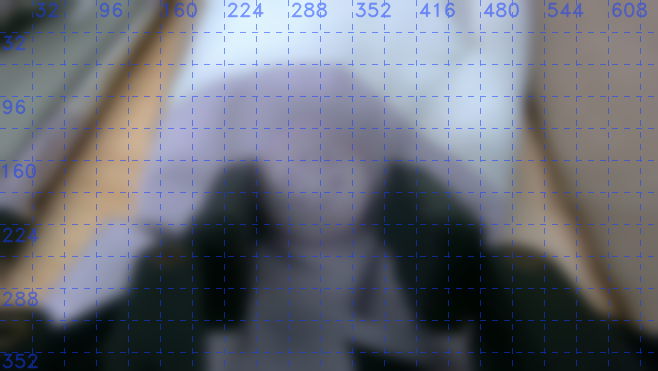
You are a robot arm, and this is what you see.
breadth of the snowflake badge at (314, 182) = 2.5 cm.
